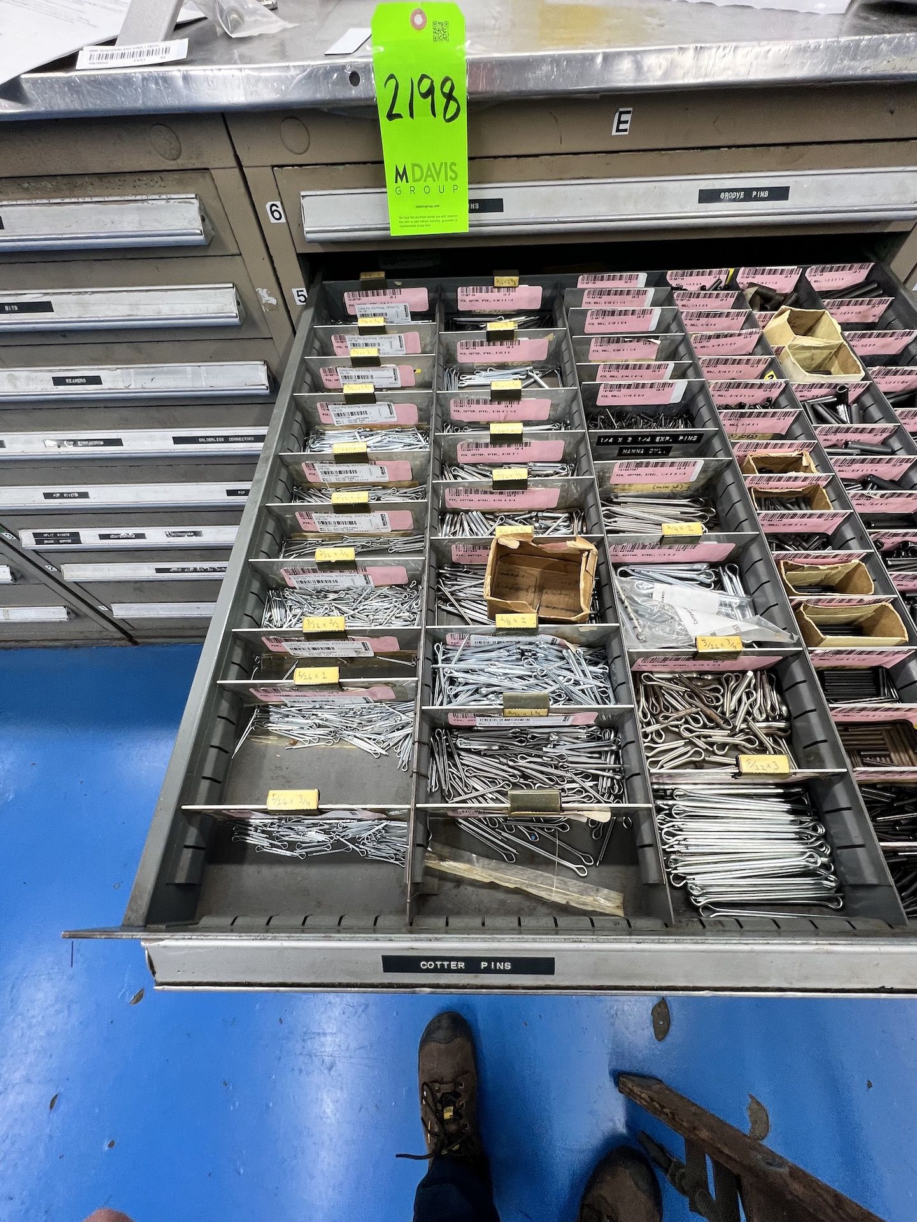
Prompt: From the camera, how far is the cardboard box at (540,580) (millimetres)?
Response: About 584 mm

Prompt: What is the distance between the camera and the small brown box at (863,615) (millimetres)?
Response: About 525 mm

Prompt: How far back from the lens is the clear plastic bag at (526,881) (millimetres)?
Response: About 466 mm

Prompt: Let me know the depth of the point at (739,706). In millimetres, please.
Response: About 521 mm

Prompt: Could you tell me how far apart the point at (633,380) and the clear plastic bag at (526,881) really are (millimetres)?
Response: About 466 mm

